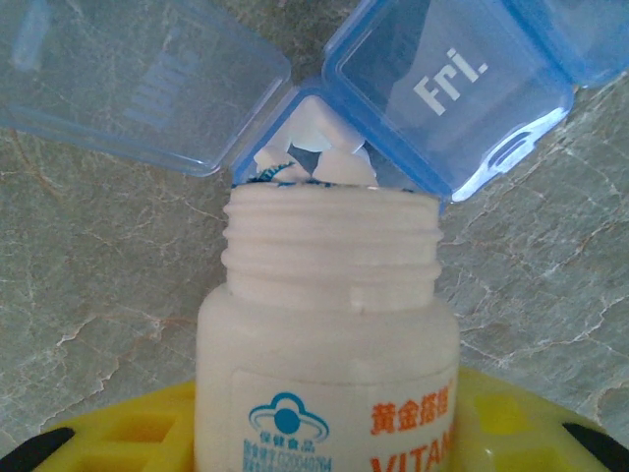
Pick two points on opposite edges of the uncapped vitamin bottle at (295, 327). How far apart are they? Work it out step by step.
Actual size ≈ 4.2 cm
Endpoints: (199, 327), (457, 327)
Size in the image = 457 - 199 = 258 px
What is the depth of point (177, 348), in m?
0.136
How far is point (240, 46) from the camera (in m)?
0.085
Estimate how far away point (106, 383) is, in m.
0.148
